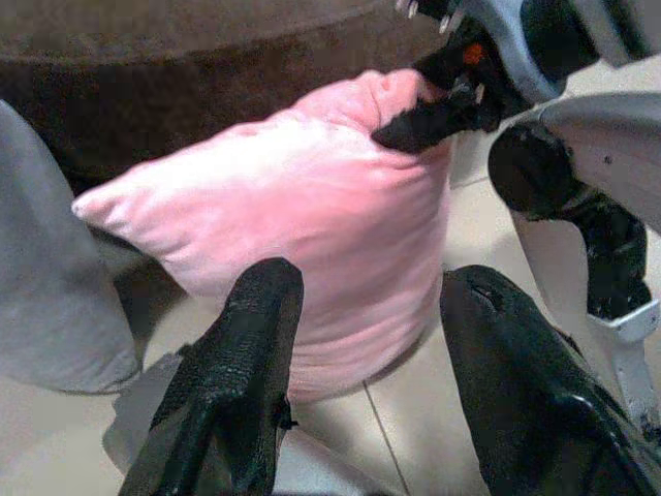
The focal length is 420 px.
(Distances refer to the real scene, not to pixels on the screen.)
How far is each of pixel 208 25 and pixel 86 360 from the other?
391 mm

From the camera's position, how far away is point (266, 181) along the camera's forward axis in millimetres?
282

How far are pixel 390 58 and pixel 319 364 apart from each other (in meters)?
0.325

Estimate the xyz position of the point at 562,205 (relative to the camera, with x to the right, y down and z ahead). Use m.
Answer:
(0.187, -0.035, 0.343)

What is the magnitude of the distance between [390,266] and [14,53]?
369 mm

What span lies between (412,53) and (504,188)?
0.516 feet

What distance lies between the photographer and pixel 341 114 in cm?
30.3

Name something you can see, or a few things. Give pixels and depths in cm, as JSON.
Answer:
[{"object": "pink pillow", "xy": [309, 226], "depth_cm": 31.2}]

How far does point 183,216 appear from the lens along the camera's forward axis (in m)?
0.282

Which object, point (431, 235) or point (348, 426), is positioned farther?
point (348, 426)

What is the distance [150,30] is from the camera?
1.100 feet

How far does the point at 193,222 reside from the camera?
282mm

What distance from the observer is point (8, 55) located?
0.349 m

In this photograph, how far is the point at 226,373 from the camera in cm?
6.2

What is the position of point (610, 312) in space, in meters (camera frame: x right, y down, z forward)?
(0.254, 0.059, 0.383)

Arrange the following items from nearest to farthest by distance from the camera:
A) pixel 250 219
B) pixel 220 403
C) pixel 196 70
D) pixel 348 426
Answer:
1. pixel 220 403
2. pixel 250 219
3. pixel 196 70
4. pixel 348 426

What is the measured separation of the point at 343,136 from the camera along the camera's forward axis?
0.299m

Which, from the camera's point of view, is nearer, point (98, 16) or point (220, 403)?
point (220, 403)
